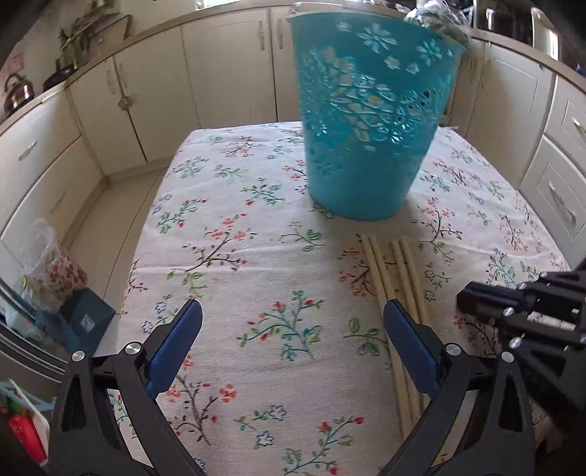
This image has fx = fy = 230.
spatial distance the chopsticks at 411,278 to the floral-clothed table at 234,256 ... 134 mm.
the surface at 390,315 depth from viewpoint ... 101 mm.
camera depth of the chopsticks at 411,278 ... 149 mm.
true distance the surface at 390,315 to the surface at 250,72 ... 1010 mm.
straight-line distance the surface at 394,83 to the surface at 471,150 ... 337 mm.
